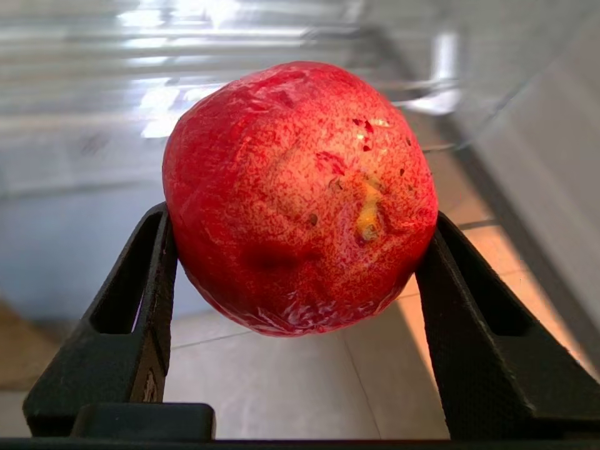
What is the distance between the camera and point 289,417? No need to be exact. Answer in a sentence.
In this image, the depth of point 289,417 is roughly 105 cm.
What's the depth to point 258,59? No need to be exact. Answer in a sentence.
Relative to the camera, point 258,59 sits at a depth of 47 cm.
Say how far point 307,376 is from point 292,363. No need to be exact. Answer in a sentence.
As the crow flies, point 307,376 to point 292,363 is 5 cm.
Between point 188,90 and point 242,362, what's the distance? No need to be exact. Answer in a sentence.
Measured point to point, point 188,90 and point 242,362 are 85 cm apart.
What's the distance from my viewpoint to point 292,363? No need to be exact. Answer in a sentence.
The depth of point 292,363 is 112 cm.
Estimate the camera's range to point 188,90. No need to be exact. Answer in a sentence.
The range from the camera to point 188,90 is 42 cm.
Any idea how far point 289,417 is from point 195,397? No need to be exact. Answer in a sentence.
Point 195,397 lies at a distance from point 289,417 of about 25 cm.
Report the depth value at point 307,376. No need to be exact. Answer in a sentence.
Along the camera's viewing axis, point 307,376 is 112 cm out.
